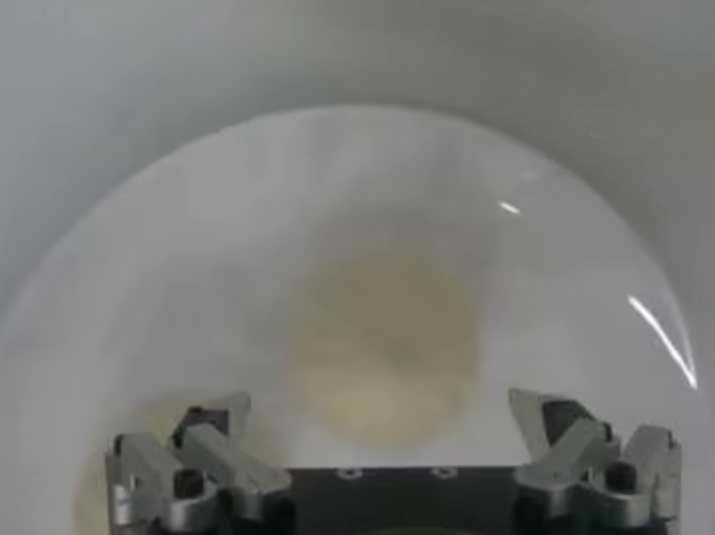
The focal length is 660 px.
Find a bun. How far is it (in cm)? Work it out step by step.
Pixel: (383, 345)
Edges: (379, 255), (389, 447)
Apparent size = sqrt((389 - 379)**2 + (447 - 255)**2) = 192 px
Real size ~ 8.4 cm
Depth = focal length * real size / apparent size = 660 * 8.4 / 192 = 28.9 cm
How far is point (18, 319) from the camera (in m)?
0.250
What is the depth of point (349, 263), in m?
0.276
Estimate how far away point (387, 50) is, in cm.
28.1
